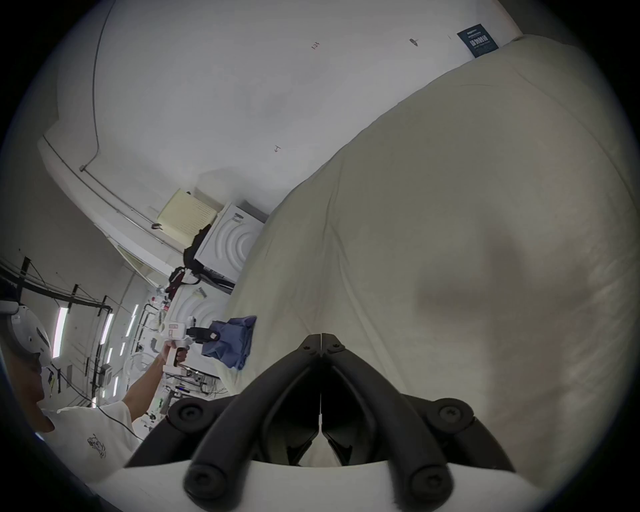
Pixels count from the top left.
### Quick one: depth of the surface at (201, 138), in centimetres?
I'd say 103.9cm.

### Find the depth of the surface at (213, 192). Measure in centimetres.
151.0cm from the camera.

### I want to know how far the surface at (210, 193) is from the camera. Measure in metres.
1.536m.

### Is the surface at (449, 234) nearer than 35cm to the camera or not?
Yes.

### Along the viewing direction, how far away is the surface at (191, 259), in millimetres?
Depth: 1126mm.

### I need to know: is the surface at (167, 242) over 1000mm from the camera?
Yes.

